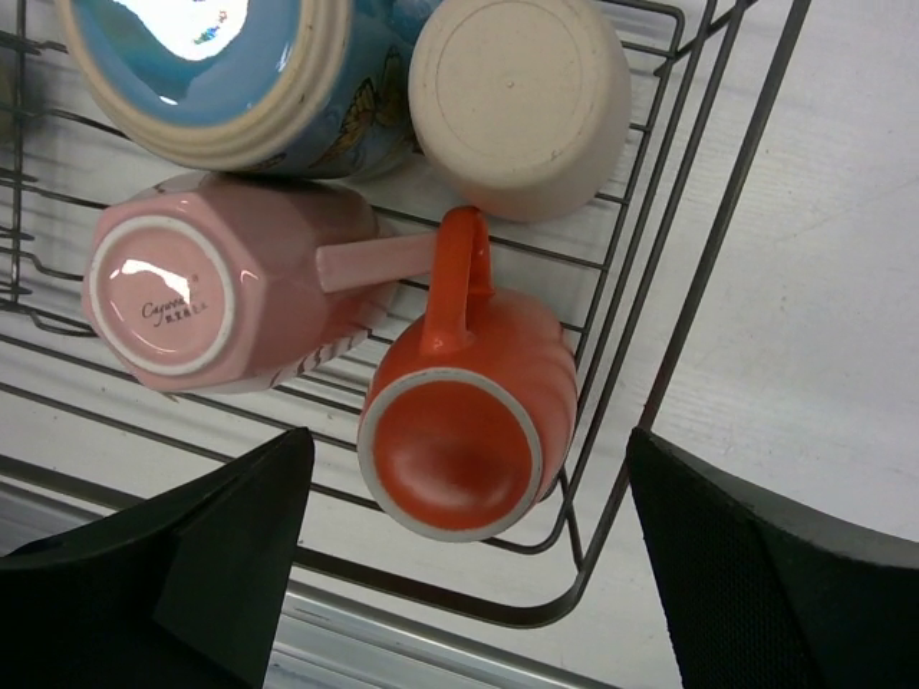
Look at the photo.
is it lined up with the pink mug @ [227, 283] within 5 cm or not
Answer:
no
The blue mug @ [266, 86] vs the orange mug @ [467, 419], closer to tool tip?
Answer:
the orange mug
How far is the dish rack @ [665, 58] laterally from where the fingertips are? [cm] Round it.
Answer:
right by 9 cm
